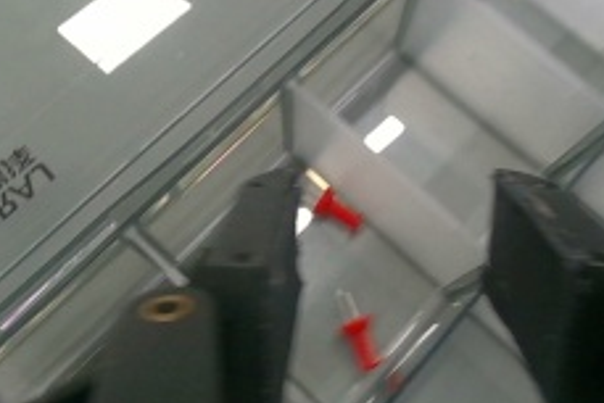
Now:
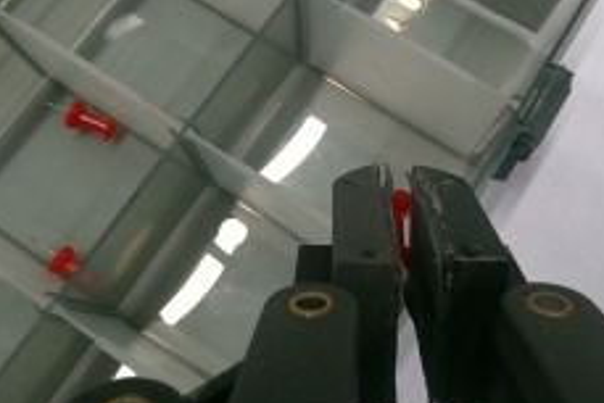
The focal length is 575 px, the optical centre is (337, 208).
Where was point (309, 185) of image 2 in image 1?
hidden
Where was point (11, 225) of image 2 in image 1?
hidden
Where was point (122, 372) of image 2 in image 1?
out of view
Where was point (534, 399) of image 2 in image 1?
on the gripper
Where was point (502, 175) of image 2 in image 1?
out of view
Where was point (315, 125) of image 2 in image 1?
hidden
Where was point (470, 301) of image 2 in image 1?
on the gripper
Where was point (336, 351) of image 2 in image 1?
on the gripper
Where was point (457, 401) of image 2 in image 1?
on the gripper
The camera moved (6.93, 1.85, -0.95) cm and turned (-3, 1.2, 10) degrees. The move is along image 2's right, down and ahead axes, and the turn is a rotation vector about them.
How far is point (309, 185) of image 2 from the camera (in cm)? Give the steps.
In image 1: hidden, so can't triangulate
Depth by eye ≈ 17.4 cm
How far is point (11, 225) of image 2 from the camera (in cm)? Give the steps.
In image 1: hidden, so can't triangulate
Depth by eye ≈ 16.7 cm
